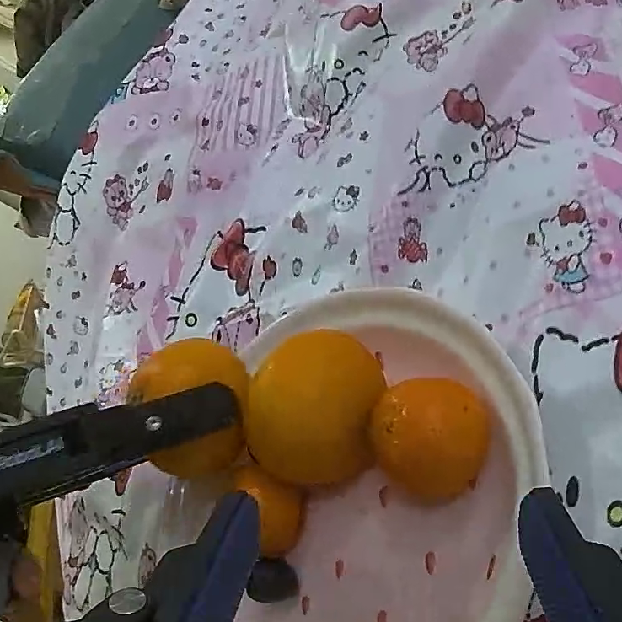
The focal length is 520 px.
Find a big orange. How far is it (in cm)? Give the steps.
Pixel: (316, 389)
Edge pixels: (300, 486), (328, 330)
Apparent size = sqrt((328 - 300)^2 + (486 - 330)^2) = 158 px
Physical size: about 6.3 cm
Distance = focal length * physical size / apparent size = 520 * 6.3 / 158 = 20.7 cm
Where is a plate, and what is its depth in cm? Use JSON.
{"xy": [410, 607], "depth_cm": 18.5}
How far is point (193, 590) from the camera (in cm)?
8.1
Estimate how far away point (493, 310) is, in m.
0.20
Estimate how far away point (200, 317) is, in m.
0.32
